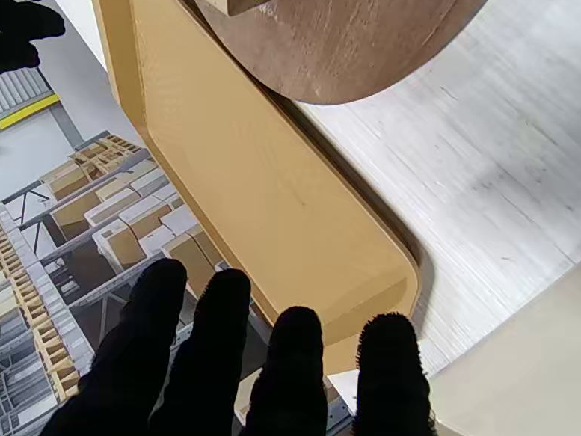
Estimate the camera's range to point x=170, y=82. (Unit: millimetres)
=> roughly 376 mm
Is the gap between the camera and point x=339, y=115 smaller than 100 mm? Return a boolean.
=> false
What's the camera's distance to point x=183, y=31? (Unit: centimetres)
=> roughly 31.2 cm
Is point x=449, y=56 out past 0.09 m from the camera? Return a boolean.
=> true
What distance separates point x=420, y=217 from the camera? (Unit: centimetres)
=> roughly 23.7 cm
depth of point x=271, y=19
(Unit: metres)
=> roughly 0.224 m
